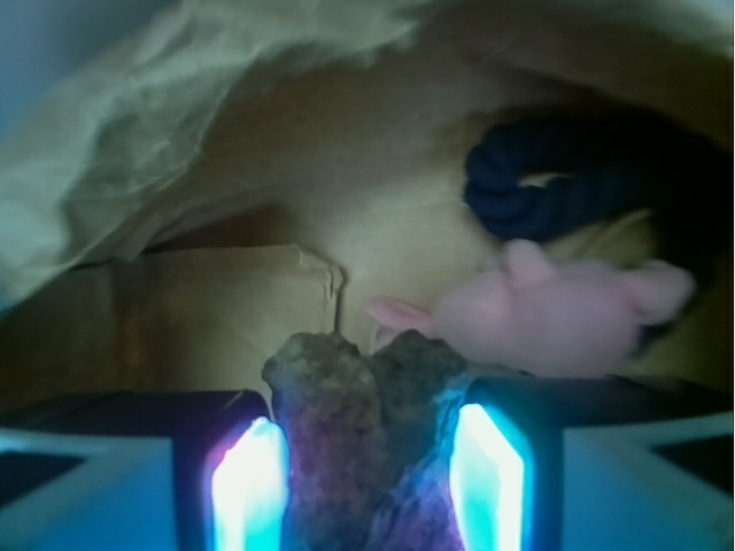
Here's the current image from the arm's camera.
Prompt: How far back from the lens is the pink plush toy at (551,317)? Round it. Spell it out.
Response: Eleven centimetres

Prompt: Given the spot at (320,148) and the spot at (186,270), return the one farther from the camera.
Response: The spot at (186,270)

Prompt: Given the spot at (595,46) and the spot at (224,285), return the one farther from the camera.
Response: The spot at (224,285)

